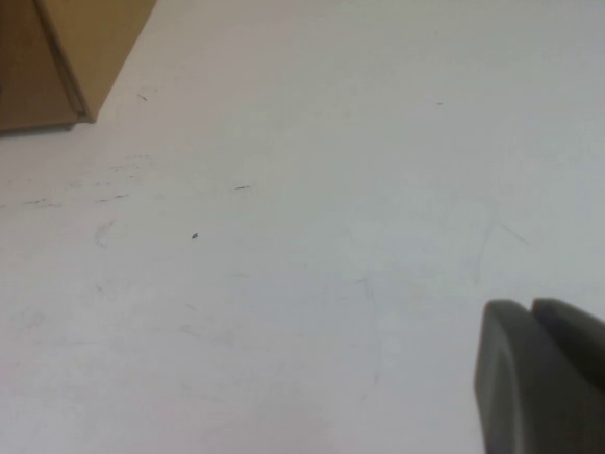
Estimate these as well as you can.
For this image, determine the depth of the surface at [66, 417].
~27.2 centimeters

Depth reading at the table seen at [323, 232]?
~34.0 centimeters

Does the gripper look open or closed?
The dark fingers at the lower right look closed, sitting right beside each other.

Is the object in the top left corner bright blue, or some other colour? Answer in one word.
Brown

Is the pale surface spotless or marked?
It is marked with dark scuffs and scratches.

